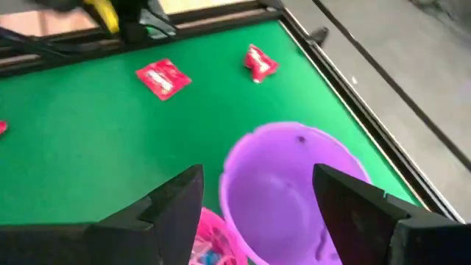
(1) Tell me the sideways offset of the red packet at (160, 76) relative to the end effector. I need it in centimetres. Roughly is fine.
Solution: Left: 17 centimetres
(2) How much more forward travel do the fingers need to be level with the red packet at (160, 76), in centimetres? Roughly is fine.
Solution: 39 centimetres
